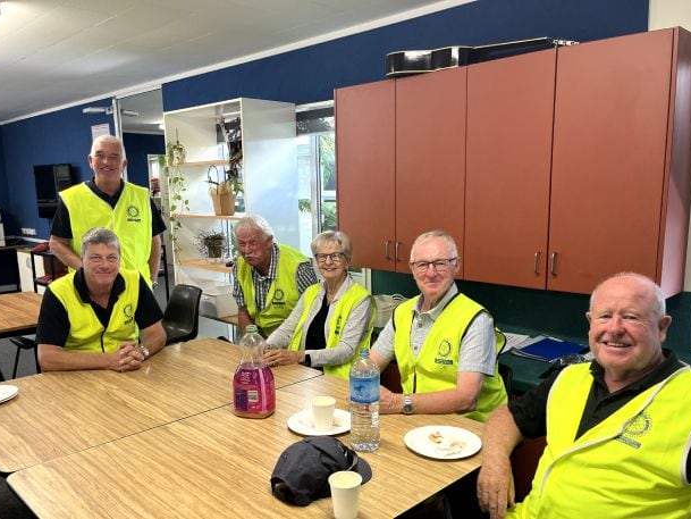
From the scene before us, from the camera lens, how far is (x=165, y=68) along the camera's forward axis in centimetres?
503

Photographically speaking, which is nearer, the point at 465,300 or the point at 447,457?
the point at 447,457

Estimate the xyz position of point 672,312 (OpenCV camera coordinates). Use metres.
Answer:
(1.51, 0.25, 2.50)

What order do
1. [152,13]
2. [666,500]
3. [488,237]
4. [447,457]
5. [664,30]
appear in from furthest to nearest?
[152,13] → [488,237] → [664,30] → [447,457] → [666,500]

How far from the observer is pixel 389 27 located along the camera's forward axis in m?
3.53

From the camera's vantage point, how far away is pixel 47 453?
5.18 feet

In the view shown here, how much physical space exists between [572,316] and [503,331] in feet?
1.27

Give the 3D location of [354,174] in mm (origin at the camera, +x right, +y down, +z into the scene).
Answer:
(54, -504, 3202)

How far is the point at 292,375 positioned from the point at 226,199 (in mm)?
2445

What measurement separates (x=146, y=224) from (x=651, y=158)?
2782mm

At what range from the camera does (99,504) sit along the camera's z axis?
1.33 meters

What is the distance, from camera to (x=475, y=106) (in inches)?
103

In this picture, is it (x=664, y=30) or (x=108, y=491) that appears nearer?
(x=108, y=491)

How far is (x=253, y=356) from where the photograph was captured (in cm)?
196

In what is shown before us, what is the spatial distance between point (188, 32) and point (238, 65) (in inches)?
35.7

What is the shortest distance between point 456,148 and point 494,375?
1.22 metres

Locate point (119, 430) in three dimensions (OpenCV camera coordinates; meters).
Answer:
(-0.73, 0.55, 1.73)

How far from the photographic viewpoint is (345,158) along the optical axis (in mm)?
3242

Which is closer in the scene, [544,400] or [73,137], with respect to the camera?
[544,400]

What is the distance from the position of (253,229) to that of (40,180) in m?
6.21

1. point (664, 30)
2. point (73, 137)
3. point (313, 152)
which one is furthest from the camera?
point (73, 137)

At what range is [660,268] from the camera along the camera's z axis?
7.14ft

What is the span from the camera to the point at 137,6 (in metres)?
3.18
